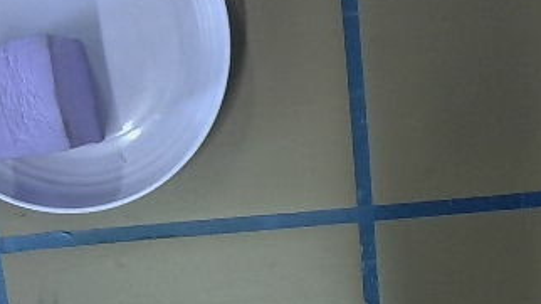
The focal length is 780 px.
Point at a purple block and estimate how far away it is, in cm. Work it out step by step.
Location: (24, 91)
Edge pixels: (14, 41), (36, 153)
Span in pixels = sqrt((36 - 14)**2 + (153 - 41)**2) = 114 px
Actual span ~ 6.0 cm
Distance = focal length * actual span / span in pixels = 780 * 6.0 / 114 = 41.1 cm
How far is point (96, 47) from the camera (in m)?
0.47
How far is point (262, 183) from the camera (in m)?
0.48
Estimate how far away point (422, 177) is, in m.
0.48
